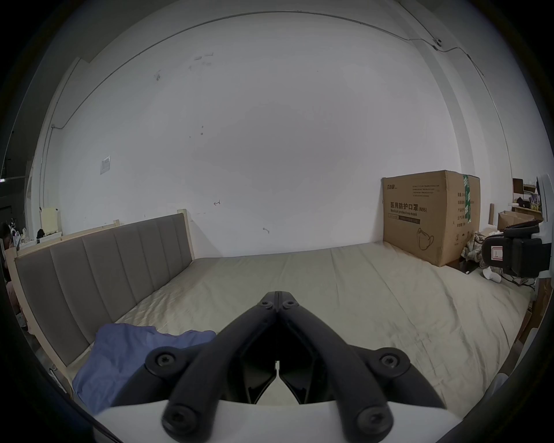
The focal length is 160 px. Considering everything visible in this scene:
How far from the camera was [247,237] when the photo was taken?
3.729 ft

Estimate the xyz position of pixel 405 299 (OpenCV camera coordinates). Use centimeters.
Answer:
(45.8, 27.7, 42.2)

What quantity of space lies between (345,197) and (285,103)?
2.684 feet

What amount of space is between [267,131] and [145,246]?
1.023 metres

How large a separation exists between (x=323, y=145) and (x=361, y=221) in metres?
0.621

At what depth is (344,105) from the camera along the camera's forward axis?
38.10 inches

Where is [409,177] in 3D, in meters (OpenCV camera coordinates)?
(0.812, -0.273, 0.766)

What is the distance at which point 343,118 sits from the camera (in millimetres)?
990

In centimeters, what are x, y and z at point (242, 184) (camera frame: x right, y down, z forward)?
(-24.1, -25.7, 108.5)

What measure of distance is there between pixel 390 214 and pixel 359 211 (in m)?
0.245

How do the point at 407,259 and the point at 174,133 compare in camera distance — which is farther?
the point at 174,133

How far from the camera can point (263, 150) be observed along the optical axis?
1046 mm

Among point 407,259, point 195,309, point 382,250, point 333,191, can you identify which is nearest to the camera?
point 195,309

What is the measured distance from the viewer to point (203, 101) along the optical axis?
0.976m

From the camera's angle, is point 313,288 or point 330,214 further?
point 330,214

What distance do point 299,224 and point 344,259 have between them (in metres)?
0.392

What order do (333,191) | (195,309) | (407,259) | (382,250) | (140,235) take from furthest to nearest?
(333,191) > (382,250) > (407,259) > (140,235) > (195,309)

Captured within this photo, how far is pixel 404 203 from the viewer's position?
85.8 centimetres

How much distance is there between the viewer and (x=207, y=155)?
105.3 cm

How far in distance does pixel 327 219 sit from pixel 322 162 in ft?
1.299

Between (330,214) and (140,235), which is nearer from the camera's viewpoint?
(140,235)

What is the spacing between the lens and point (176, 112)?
98.8 cm

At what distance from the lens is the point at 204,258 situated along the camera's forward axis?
1.117 m
